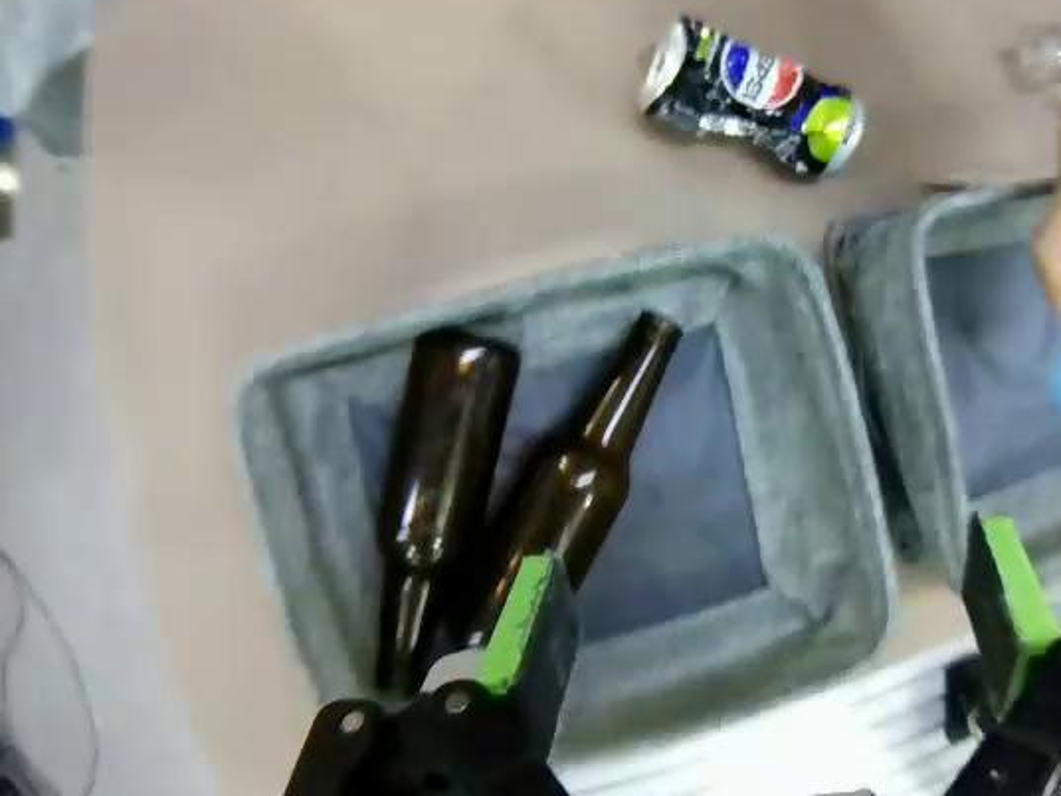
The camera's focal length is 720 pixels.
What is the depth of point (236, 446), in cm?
28.7
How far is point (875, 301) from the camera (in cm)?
36.1
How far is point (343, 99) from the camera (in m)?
0.390
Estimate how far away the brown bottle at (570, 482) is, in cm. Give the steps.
Actual size ≈ 5.0 cm
Opposite edges: (530, 461), (619, 508)
Size in the image = √((619 − 530)² + (508 − 461)²) = 101 px
Depth = focal length × actual size / size in the image = 720 × 5.0 / 101 = 35.6 cm
